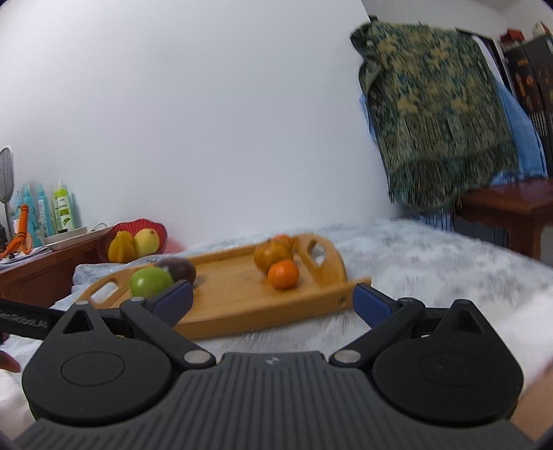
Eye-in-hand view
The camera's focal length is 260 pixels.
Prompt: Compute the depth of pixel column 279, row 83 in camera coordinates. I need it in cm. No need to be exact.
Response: It's 73 cm away.

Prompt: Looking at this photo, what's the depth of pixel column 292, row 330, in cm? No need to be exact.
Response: Estimated at 22 cm.

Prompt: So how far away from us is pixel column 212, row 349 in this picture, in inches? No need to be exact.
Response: 8 in or so.

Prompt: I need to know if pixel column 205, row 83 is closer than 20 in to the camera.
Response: No.

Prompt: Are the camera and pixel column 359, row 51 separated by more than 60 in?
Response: No.

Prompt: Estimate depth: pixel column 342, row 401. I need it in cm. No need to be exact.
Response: It's 4 cm away.

